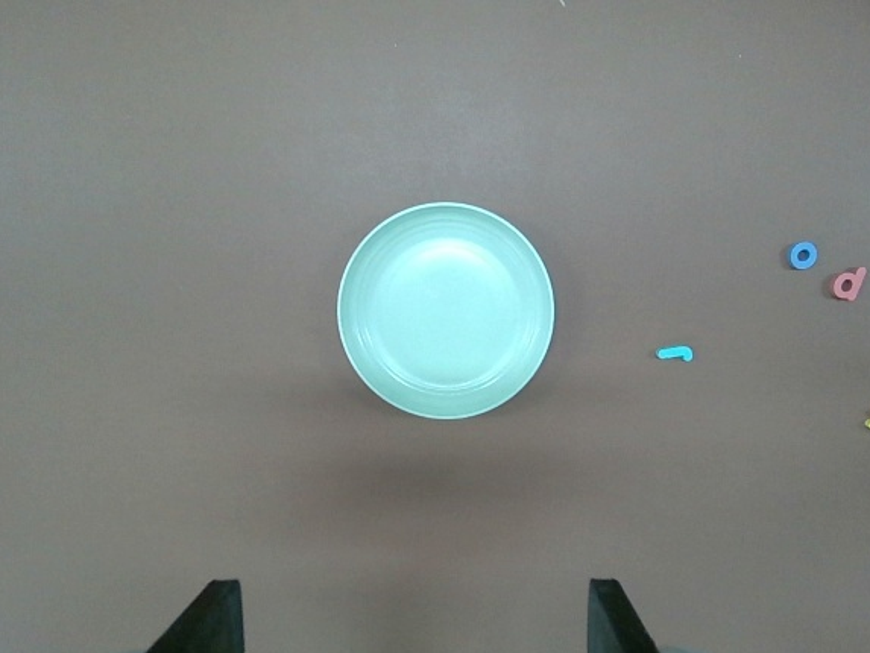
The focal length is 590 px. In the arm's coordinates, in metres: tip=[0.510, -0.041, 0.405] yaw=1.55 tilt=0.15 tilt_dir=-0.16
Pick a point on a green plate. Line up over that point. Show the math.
Green plate: at (444, 295)
Where the gripper would land: (451, 337)
Gap right in the image ≈ -0.006 m
Gap up in the image ≈ 0.039 m
Image right, in the arm's axes = (cos(yaw), sin(yaw)) = (cos(1.55), sin(1.55)) = (0.021, 1.000)
Image up, in the arm's axes = (-sin(yaw), cos(yaw)) = (-1.000, 0.021)
Move = gap right * image right + gap up * image up = -0.006 * (0.021, 1.000) + 0.039 * (-1.000, 0.021) = (-0.039, -0.005) m
Target = tip + move = (0.510, -0.041) + (-0.039, -0.005) = (0.471, -0.046) m
Length of the move = sqrt((-0.039)^2 + (-0.005)^2) = 0.039 m
Lined up already (within 0.02 m)? 0.039 >= 0.02, so no
